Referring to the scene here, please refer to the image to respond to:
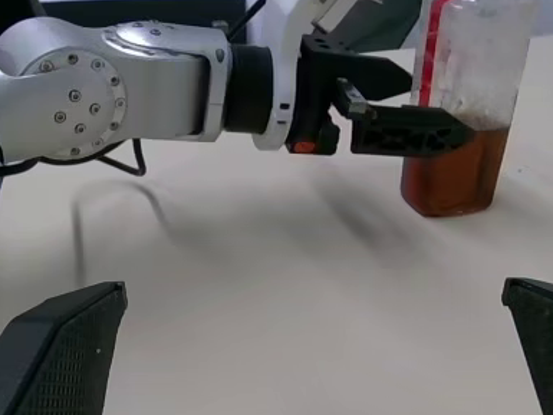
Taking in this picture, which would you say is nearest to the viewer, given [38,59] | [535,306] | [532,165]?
[535,306]

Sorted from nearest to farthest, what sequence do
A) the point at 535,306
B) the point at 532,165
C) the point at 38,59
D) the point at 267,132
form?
the point at 535,306, the point at 38,59, the point at 267,132, the point at 532,165

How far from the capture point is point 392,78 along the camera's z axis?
0.356m

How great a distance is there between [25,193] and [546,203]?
354mm

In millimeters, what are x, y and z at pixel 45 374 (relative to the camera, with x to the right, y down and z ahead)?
(-28, 20, 66)

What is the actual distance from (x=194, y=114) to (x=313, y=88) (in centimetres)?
6.9

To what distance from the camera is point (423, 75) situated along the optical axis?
0.341 metres

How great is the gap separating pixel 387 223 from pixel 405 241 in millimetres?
23

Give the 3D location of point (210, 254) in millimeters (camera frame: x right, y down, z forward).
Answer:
(-37, 27, 318)

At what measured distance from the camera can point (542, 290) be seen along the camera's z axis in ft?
0.305

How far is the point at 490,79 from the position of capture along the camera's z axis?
0.340m

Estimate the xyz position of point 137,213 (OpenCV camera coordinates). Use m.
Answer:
(-0.090, 0.004, 0.364)

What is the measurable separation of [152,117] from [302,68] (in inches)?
3.43

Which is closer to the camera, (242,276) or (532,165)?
(242,276)

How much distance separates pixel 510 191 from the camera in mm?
391

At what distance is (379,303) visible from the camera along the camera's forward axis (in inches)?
11.18

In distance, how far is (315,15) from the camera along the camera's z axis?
308 mm

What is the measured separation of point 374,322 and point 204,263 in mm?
98

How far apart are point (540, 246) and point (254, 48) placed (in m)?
0.200

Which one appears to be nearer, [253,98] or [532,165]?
[253,98]

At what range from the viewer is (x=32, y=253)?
12.60 inches

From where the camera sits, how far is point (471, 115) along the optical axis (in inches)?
13.64

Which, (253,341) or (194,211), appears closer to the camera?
(253,341)
